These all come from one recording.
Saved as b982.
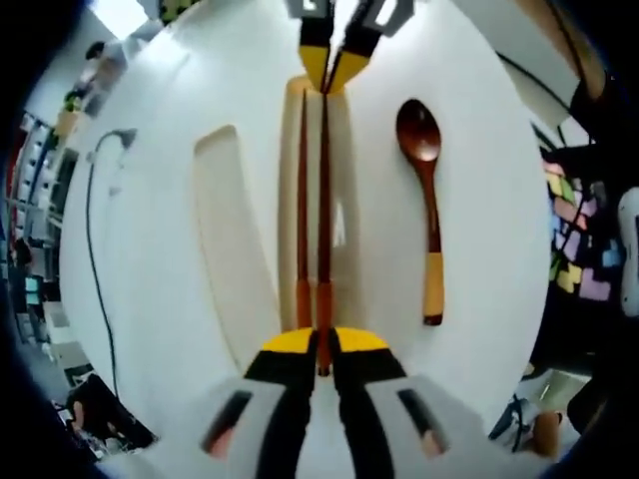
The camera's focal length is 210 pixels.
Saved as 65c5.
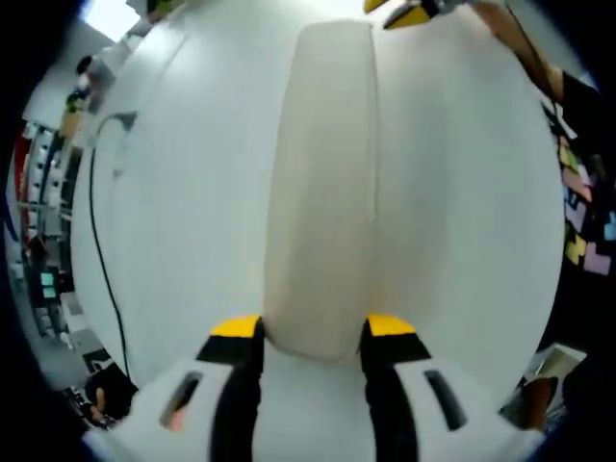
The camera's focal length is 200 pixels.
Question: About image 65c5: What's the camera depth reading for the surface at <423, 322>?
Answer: approximately 11.2 cm

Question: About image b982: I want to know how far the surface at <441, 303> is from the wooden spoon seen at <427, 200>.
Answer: approximately 7.8 cm

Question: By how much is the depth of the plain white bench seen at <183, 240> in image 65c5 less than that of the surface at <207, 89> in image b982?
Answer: 3.7 cm

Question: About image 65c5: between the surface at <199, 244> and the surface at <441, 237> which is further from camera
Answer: the surface at <199, 244>

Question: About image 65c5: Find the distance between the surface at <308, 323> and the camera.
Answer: approximately 9.2 cm

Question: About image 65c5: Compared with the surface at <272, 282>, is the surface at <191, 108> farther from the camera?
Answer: yes

